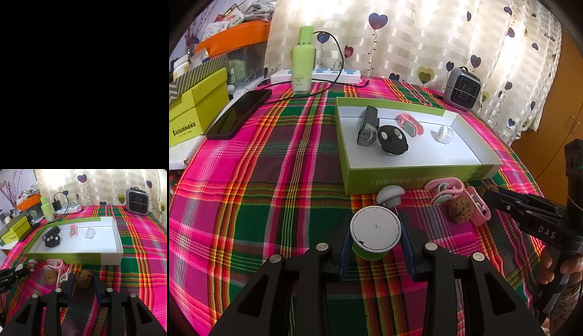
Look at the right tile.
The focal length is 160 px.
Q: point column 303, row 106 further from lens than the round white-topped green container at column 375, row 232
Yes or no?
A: Yes
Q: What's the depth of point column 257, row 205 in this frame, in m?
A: 0.116 meters
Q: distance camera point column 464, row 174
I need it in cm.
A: 17.5 centimeters
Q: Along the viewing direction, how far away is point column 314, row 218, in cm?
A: 12.4 centimeters
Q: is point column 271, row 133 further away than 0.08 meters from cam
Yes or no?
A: Yes
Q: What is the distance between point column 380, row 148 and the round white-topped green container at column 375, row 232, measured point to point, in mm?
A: 126 millimeters
